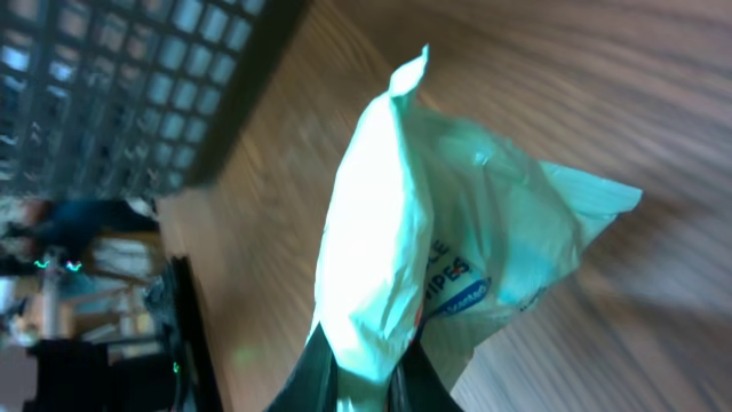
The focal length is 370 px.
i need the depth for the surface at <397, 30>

around 26.8 centimeters

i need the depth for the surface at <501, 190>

around 9.5 centimeters

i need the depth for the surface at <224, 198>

around 43.6 centimeters

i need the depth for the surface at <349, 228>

around 7.7 centimeters

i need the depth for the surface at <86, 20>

around 27.2 centimeters

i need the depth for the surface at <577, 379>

around 16.4 centimeters

